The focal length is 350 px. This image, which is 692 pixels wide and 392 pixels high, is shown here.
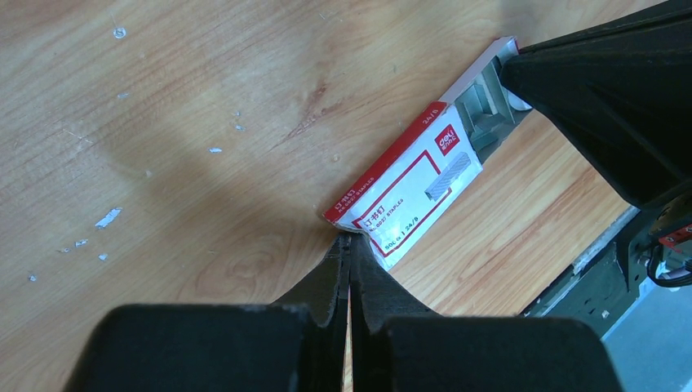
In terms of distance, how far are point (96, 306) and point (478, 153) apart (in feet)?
0.52

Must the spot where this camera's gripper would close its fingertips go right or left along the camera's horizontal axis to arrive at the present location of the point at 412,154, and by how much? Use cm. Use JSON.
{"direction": "right", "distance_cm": 2.6}

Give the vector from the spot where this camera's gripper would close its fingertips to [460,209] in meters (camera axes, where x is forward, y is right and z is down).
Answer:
(0.033, 0.057, -0.012)

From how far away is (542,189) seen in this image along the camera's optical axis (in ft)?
0.69

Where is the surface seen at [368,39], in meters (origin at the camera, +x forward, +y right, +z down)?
(0.128, 0.006, -0.058)

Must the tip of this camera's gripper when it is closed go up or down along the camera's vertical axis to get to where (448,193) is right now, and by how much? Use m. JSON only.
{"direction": "up", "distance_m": 0.020}

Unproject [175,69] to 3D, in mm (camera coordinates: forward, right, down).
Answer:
(104, -53, -38)

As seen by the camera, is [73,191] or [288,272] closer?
[73,191]

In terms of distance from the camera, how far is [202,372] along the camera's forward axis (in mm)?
30

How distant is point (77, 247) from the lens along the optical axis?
107 mm

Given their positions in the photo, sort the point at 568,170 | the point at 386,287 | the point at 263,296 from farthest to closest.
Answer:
the point at 568,170 > the point at 263,296 > the point at 386,287

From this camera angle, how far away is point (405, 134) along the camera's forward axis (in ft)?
0.48

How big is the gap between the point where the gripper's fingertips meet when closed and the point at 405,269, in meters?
0.04

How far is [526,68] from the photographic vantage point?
14.2 centimetres

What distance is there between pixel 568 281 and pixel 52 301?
0.982 feet

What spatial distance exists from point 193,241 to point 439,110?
0.11m

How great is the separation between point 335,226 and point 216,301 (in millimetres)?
54

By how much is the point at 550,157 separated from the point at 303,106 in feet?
0.50

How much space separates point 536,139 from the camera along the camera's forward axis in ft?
0.63

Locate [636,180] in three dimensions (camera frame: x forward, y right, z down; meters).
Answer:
(0.131, 0.107, -0.007)

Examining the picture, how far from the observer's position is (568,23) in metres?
0.17

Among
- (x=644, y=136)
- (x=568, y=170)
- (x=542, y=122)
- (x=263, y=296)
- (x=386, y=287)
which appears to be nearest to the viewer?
(x=386, y=287)

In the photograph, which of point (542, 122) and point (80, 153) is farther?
point (542, 122)

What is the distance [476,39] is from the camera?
15.0cm

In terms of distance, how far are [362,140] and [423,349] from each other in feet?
0.38

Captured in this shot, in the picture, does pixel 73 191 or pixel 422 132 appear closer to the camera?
pixel 73 191

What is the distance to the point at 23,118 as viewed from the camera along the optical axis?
0.09 m
